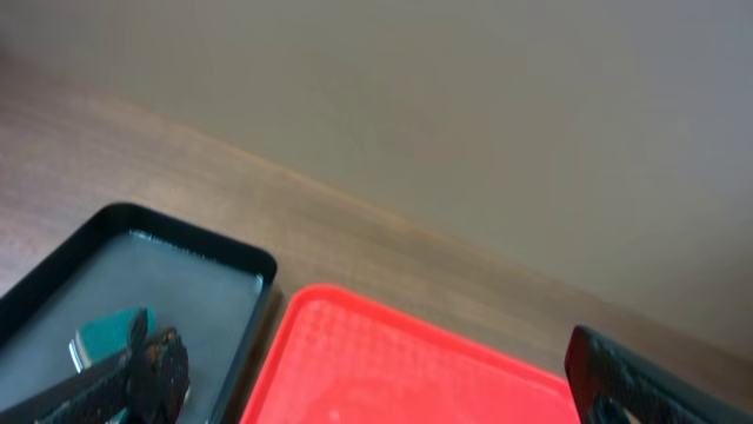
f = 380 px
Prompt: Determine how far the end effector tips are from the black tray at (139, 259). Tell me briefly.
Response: roughly 38.7 cm

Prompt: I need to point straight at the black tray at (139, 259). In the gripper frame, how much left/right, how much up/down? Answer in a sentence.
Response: It's 24.8 cm to the left and 14.4 cm down in the gripper's frame.

